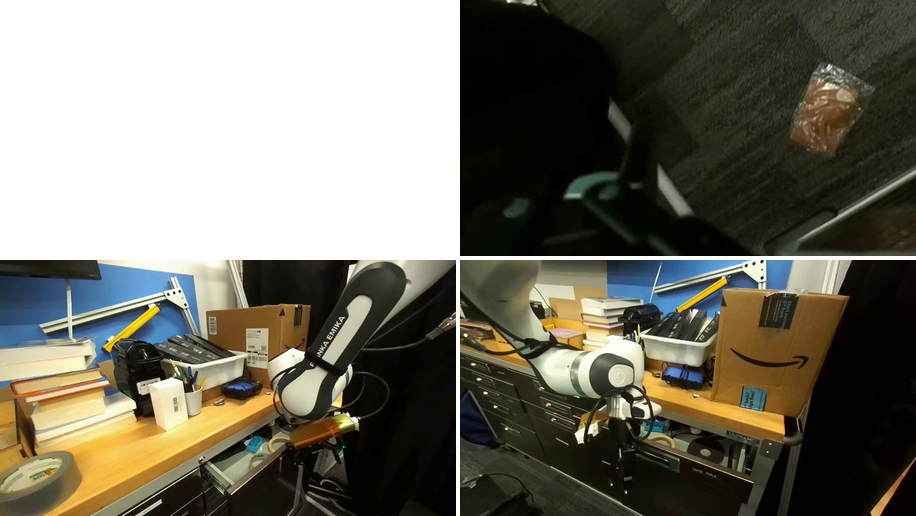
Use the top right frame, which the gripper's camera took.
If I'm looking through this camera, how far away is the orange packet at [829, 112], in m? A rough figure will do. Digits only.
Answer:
1.08
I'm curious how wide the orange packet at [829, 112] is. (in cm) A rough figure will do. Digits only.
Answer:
12
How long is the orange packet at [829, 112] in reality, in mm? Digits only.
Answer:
190
